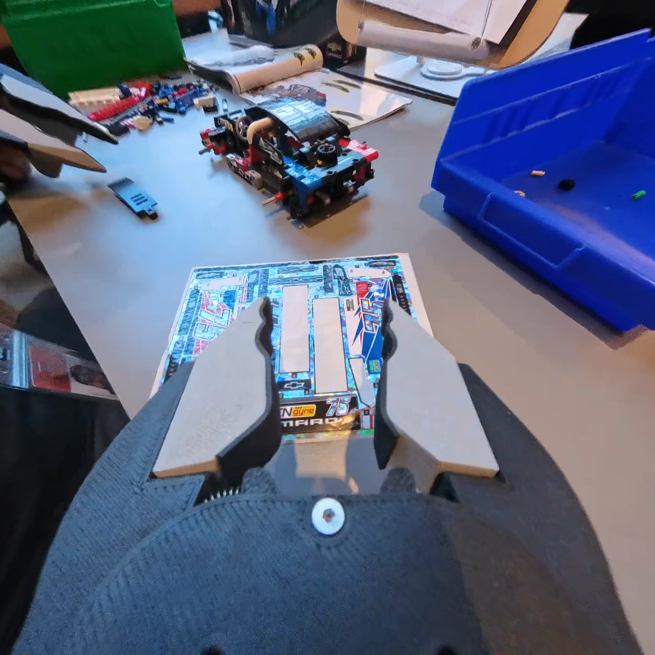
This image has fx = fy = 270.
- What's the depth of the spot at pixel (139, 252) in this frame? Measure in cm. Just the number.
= 27.3
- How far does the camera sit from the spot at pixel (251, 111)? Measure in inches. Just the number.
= 11.7
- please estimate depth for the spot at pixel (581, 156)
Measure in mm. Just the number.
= 331
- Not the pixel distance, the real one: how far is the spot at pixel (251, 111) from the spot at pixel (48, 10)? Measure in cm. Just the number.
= 70.6
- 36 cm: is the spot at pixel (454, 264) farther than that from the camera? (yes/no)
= No
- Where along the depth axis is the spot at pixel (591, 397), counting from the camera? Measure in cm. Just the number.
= 17.6
